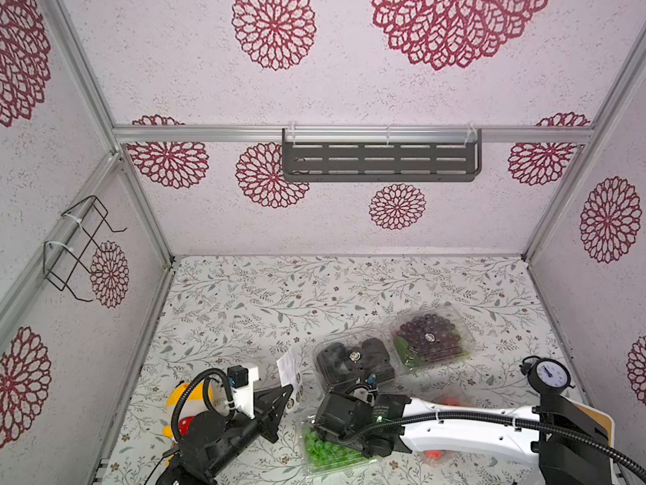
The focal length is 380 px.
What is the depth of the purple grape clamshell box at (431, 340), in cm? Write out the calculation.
Physical size ≈ 16.1 cm
Edge pixels: (431, 310), (431, 371)
Size in pixels = 371 − 310 = 61 px
Depth = focal length × physical size ÷ size in pixels = 380 × 16.1 ÷ 61 = 100.3 cm
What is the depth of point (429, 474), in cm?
82.6
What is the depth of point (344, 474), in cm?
82.0
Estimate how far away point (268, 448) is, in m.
0.857
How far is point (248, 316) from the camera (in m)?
1.093
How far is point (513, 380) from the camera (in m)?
0.966
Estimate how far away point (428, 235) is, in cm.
123.2
